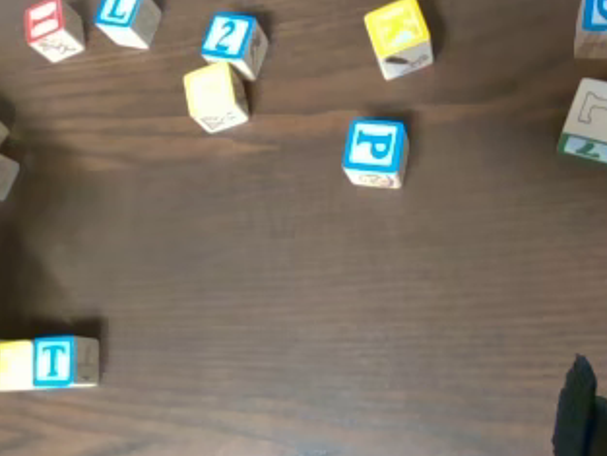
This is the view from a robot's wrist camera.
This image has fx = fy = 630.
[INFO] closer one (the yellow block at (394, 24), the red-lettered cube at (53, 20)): yellow block
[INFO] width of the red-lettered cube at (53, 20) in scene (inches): 1.6
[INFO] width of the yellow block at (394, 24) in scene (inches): 1.1
